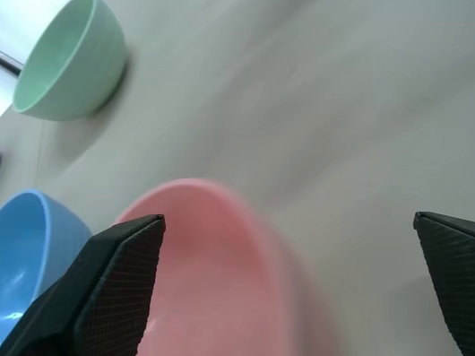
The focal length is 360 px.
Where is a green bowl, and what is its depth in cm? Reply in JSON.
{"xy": [73, 67], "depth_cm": 30.6}
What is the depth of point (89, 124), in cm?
36.8
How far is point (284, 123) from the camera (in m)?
0.193
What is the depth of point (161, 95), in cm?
29.3
